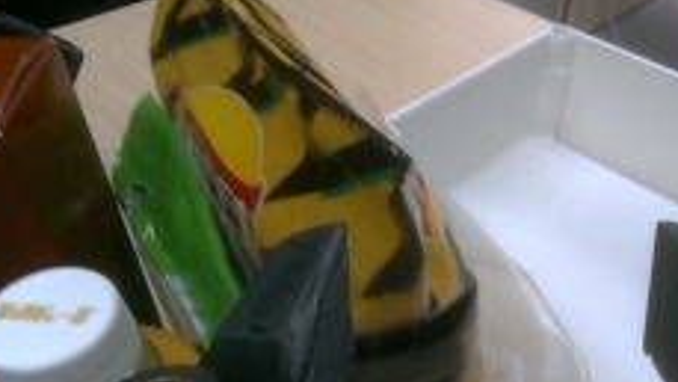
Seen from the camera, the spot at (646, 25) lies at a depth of 196.9 centimeters.
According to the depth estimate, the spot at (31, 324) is 14.9 centimeters from the camera.
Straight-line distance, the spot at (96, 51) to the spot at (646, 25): 186.9 centimeters.
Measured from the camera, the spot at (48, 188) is 19.3 centimeters away.
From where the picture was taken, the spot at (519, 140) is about 45.9 centimeters away.
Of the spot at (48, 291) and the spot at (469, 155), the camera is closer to the spot at (48, 291).
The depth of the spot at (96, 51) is 58.7 centimeters.
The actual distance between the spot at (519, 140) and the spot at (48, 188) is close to 34.2 centimeters.
